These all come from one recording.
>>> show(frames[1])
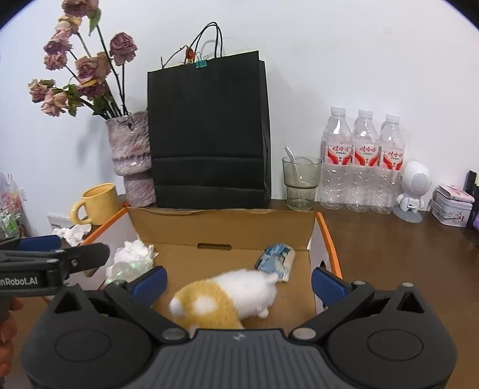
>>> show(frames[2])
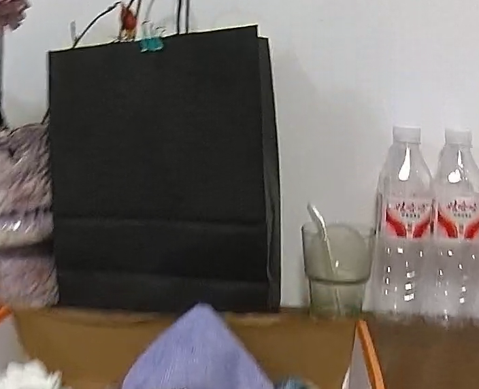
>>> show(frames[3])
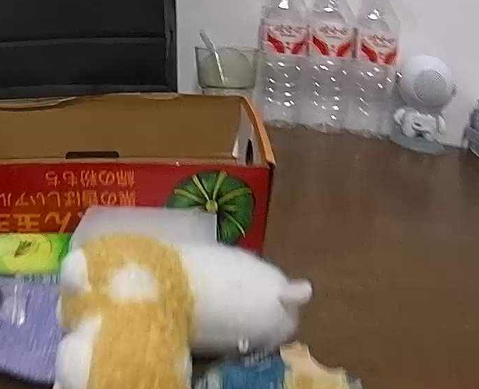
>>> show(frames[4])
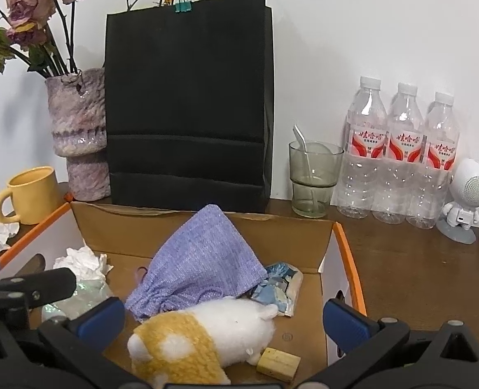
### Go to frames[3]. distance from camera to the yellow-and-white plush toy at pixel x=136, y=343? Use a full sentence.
From the lens, the yellow-and-white plush toy at pixel x=136, y=343 is about 188mm away.

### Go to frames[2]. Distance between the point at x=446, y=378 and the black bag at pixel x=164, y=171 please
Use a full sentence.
In the real scene, the point at x=446, y=378 and the black bag at pixel x=164, y=171 are separated by 356mm, point to point.

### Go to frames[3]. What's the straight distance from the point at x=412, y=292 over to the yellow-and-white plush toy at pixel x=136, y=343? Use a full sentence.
The straight-line distance between the point at x=412, y=292 and the yellow-and-white plush toy at pixel x=136, y=343 is 225mm.

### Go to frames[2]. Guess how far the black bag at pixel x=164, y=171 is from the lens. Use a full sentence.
In camera coordinates, the black bag at pixel x=164, y=171 has a depth of 532mm.

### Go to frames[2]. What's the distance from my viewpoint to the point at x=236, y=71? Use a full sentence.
The point at x=236, y=71 has a depth from the camera of 494mm.

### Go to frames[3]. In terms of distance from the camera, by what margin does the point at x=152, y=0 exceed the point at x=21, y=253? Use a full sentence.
The additional distance from the camera to the point at x=152, y=0, beyond the point at x=21, y=253, is 291mm.

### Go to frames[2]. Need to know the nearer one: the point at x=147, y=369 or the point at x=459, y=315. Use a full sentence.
Of the point at x=147, y=369 and the point at x=459, y=315, nearest the camera position is the point at x=147, y=369.

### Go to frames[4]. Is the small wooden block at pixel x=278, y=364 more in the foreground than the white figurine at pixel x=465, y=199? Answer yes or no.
Yes.

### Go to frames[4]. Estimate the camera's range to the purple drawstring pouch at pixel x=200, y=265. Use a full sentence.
Looking through the camera, the purple drawstring pouch at pixel x=200, y=265 is about 280mm away.

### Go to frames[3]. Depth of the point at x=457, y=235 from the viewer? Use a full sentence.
The depth of the point at x=457, y=235 is 443mm.

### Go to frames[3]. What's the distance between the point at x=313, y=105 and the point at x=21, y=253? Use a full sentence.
The straight-line distance between the point at x=313, y=105 and the point at x=21, y=253 is 509mm.

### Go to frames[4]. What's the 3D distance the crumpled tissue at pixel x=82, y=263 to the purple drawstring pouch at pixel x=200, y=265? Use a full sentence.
Between the crumpled tissue at pixel x=82, y=263 and the purple drawstring pouch at pixel x=200, y=265, the distance is 143mm.

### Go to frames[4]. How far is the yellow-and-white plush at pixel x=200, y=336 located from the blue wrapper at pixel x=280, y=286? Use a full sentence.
distance from the yellow-and-white plush at pixel x=200, y=336 to the blue wrapper at pixel x=280, y=286 is roughly 123mm

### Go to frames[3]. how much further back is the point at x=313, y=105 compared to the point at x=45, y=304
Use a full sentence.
The depth gap between the point at x=45, y=304 and the farther point at x=313, y=105 is 452mm.

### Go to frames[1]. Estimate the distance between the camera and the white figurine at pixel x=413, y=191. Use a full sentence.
The white figurine at pixel x=413, y=191 is at a depth of 385mm.

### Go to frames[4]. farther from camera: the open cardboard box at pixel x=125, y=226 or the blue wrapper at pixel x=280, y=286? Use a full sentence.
Comparing the blue wrapper at pixel x=280, y=286 and the open cardboard box at pixel x=125, y=226, the more distant object is the open cardboard box.

